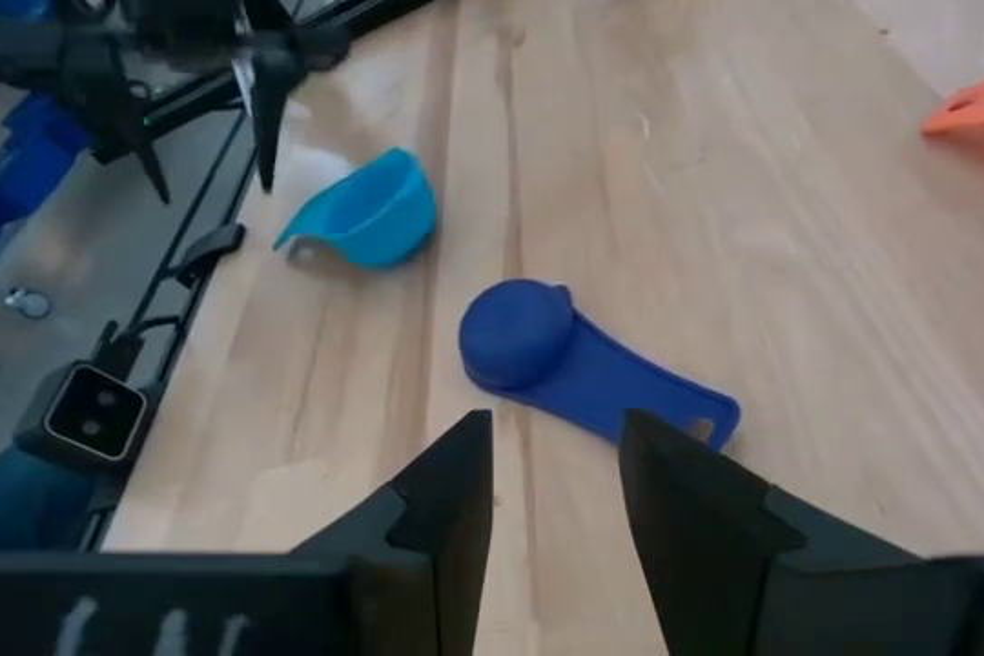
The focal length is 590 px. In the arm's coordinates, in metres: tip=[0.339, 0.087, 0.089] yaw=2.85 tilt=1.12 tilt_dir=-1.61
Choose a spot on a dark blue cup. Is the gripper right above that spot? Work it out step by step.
Dark blue cup: pixel (522, 338)
Where the gripper would land: (678, 583)
Gap right in the picture: about -0.040 m
Gap up in the picture: about 0.095 m
Picture right, in the arm's axes = (cos(yaw), sin(yaw)) = (cos(2.85), sin(2.85)) = (-0.958, 0.287)
Picture up, in the arm's axes = (-sin(yaw), cos(yaw)) = (-0.287, -0.958)
Move = gap right * picture right + gap up * picture up = -0.040 * (-0.958, 0.287) + 0.095 * (-0.287, -0.958) = (0.011, -0.102) m
Goal = tip + move = (0.339, 0.087) + (0.011, -0.102) = (0.350, -0.015) m
Length of the move = sqrt(0.011^2 + (-0.102)^2) = 0.103 m
Lined up (within 0.02 m)? 0.103 >= 0.02, so no
